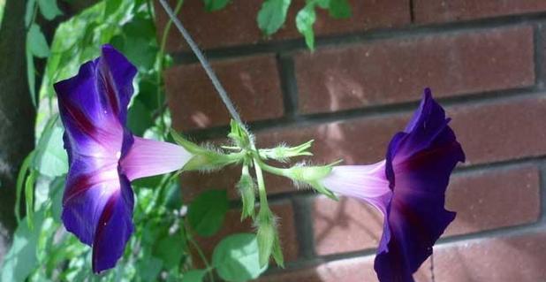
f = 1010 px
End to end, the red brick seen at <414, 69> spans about 188 mm.
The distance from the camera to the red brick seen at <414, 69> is 798 mm.
